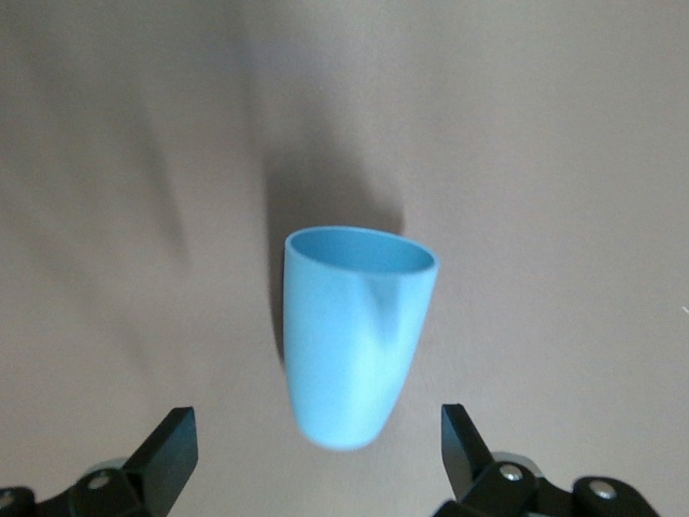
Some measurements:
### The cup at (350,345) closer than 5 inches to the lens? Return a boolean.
False

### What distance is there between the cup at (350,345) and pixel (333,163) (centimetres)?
10.7 centimetres

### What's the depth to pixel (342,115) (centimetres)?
23.4 centimetres

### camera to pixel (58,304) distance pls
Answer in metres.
0.248 metres

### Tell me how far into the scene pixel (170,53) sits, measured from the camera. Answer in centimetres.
22.1 centimetres

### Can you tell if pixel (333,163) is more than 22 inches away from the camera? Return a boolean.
False

